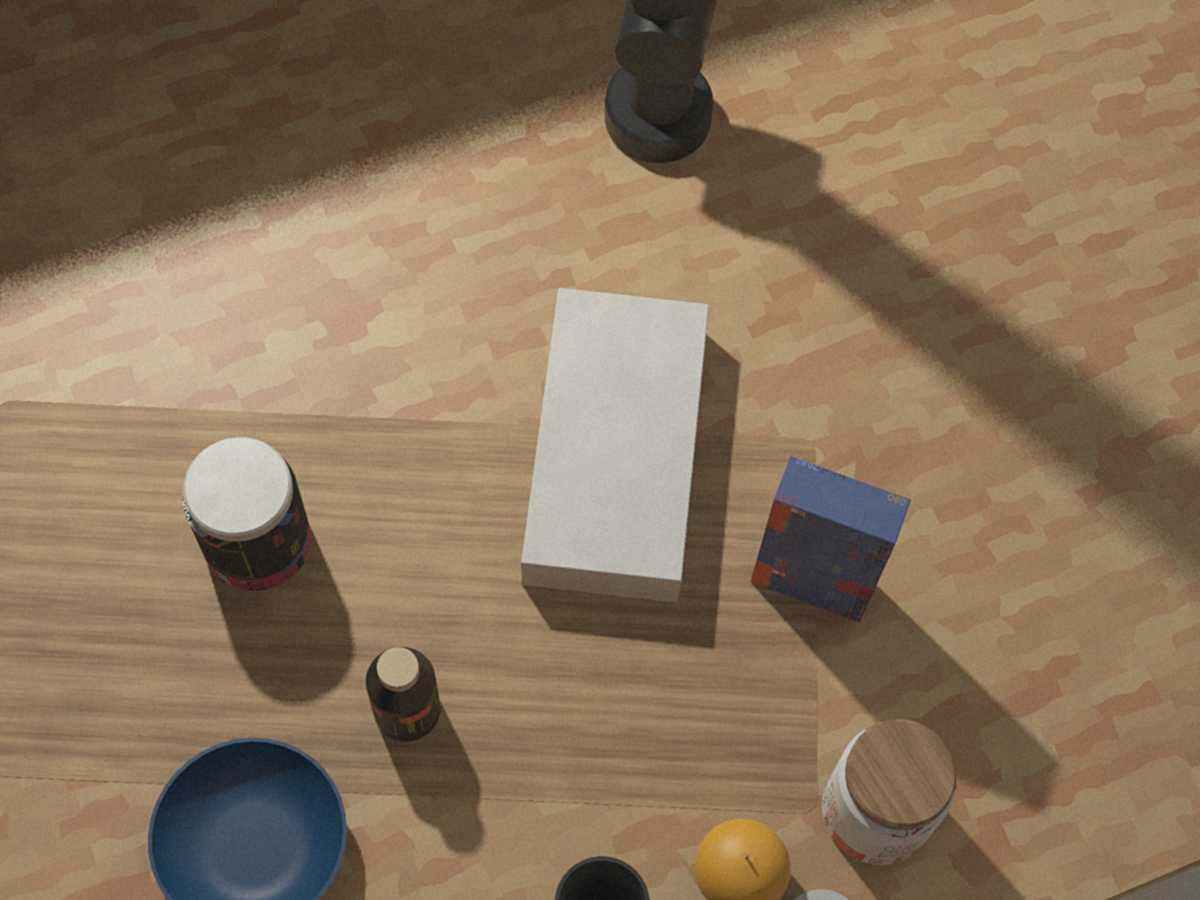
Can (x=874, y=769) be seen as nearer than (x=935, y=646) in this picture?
Yes

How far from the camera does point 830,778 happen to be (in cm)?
149.4

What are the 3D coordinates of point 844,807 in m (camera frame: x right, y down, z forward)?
(0.178, 0.261, 1.431)

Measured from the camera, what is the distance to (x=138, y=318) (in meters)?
1.678

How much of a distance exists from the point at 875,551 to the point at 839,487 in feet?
0.182

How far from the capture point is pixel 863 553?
145.8 centimetres

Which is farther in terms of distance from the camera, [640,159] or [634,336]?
[640,159]

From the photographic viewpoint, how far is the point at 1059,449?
1651 mm

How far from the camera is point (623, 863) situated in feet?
4.550

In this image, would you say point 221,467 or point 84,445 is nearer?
point 221,467

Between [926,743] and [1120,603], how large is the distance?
0.890ft

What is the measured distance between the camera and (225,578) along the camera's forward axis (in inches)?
61.48

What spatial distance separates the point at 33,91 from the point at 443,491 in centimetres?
54.3

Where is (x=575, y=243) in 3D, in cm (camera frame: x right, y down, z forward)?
(-2.1, -18.1, 171.9)

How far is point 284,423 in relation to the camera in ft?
5.384

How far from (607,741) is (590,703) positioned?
3.4 centimetres

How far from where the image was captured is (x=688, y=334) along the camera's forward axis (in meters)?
1.627
